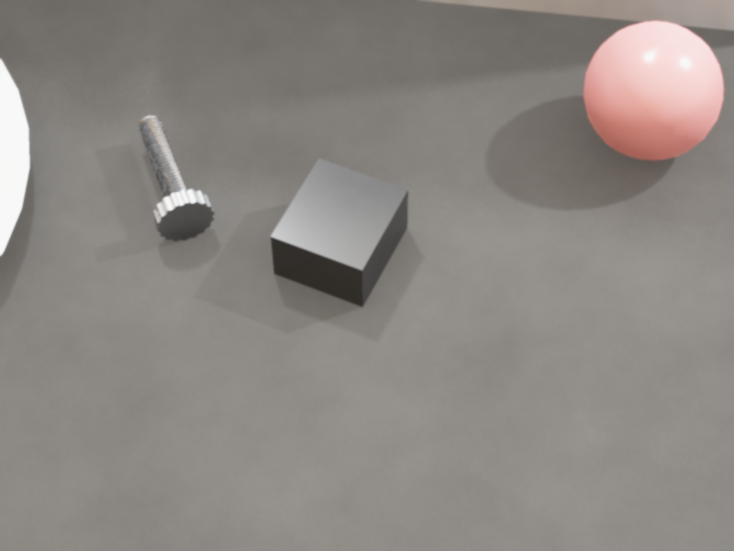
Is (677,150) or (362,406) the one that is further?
(677,150)

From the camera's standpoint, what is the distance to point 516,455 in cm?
64.3

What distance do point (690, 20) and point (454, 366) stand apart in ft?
0.692

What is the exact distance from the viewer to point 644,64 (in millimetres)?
684

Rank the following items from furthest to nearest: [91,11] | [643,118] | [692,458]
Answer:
[91,11], [643,118], [692,458]

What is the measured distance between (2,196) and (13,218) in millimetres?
14

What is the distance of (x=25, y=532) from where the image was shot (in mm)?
626

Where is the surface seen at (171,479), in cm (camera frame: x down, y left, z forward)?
(7.6, 7.3, 63.8)

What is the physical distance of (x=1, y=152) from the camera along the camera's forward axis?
711 millimetres

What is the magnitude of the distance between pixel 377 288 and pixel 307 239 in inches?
1.47

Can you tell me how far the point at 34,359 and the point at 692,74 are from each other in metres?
0.282

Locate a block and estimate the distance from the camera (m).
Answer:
(339, 231), 0.673 m

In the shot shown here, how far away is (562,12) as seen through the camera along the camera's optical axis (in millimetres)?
774

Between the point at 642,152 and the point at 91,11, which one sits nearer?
the point at 642,152

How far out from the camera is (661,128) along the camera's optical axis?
68.7cm

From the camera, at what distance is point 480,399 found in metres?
0.657

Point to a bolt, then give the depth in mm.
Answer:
[177,202], 684 mm

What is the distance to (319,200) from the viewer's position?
0.682 metres

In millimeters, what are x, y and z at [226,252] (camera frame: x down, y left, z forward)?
(-9, 57, 699)
